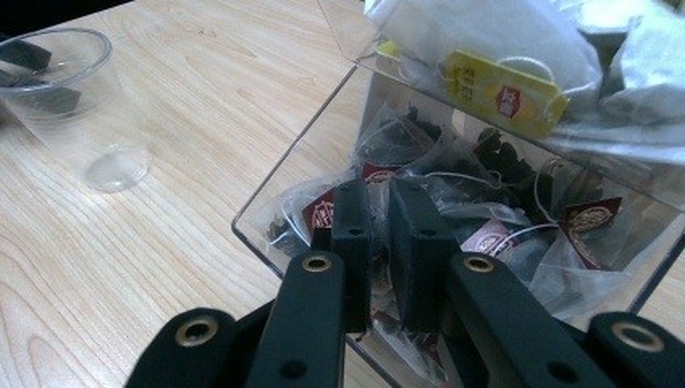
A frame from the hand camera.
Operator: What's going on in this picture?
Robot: A black gripper reaches over a clear plastic container of tea bags on a light wooden table, with a clear plastic cup off to the left.
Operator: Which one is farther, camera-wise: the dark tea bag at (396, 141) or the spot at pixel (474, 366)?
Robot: the dark tea bag at (396, 141)
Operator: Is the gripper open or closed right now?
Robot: It is nearly closed, with just a narrow gap between the fingers.
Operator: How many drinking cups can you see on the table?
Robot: Just one.
